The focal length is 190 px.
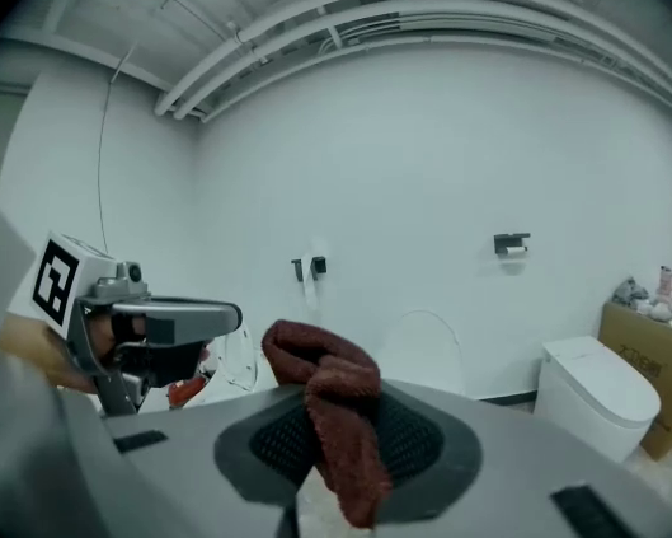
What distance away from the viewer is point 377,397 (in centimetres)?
7.5

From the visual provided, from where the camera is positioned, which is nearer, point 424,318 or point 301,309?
point 424,318

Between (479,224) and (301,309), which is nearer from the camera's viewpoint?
(479,224)

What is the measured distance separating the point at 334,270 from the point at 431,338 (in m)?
0.659

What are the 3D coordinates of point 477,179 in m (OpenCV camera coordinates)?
(0.742, -0.493, 0.833)

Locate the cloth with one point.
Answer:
(339, 450)

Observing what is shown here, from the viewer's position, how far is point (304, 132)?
113.5 centimetres

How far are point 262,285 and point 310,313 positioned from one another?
1.366 ft

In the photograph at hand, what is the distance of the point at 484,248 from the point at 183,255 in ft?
6.831

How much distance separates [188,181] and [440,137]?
1.944 m

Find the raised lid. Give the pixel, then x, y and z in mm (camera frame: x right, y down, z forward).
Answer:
(430, 349), at (377, 320, 676)

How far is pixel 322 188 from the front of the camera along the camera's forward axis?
112.3 centimetres

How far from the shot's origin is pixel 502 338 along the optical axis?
0.833 metres

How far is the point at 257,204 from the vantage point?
1289mm

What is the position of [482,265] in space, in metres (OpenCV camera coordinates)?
(0.775, -0.033, 0.861)

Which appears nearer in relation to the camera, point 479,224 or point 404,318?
point 404,318

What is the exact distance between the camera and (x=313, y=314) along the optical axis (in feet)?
3.980

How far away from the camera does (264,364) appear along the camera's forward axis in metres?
1.007

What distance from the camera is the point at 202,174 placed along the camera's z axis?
146.8 cm
